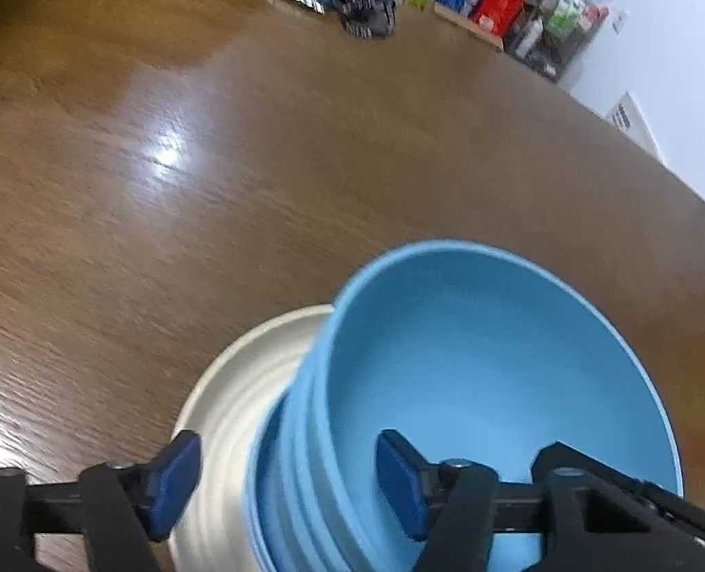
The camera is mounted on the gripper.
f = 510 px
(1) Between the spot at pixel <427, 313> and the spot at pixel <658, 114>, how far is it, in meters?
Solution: 1.479 m.
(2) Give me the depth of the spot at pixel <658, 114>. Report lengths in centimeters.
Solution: 125.0 cm.
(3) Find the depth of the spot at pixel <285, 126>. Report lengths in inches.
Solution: 14.7 in.
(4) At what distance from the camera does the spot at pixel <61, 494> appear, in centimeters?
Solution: 8.4 cm.
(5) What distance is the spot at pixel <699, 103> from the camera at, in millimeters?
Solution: 1076 mm.
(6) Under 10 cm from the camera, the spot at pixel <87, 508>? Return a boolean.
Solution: True
